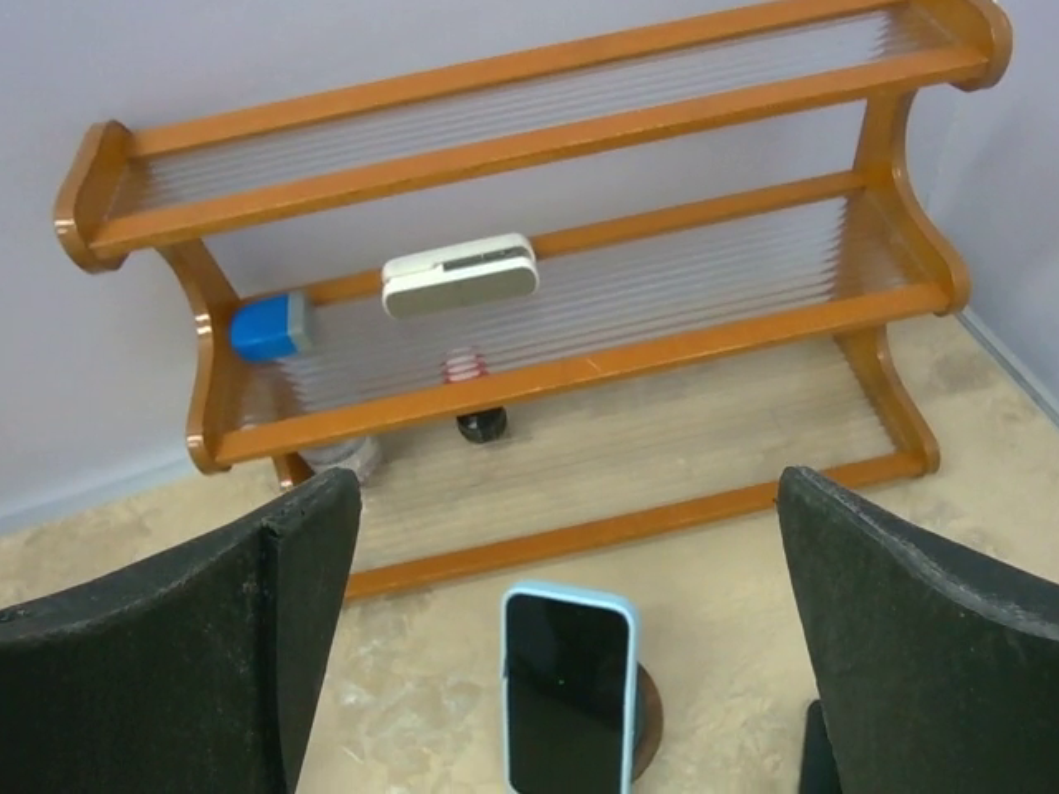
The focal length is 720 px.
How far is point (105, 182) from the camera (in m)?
0.378
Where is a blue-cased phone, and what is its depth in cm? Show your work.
Pixel: (570, 687)
Opposite edges: (503, 687), (642, 687)
Apparent size = 642 − 503 = 139 px
Real size ≈ 8.0 cm
Depth = focal length × real size ÷ apparent size = 720 × 8.0 ÷ 139 = 41.4 cm
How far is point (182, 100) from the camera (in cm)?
41.9
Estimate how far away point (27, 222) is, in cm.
44.6
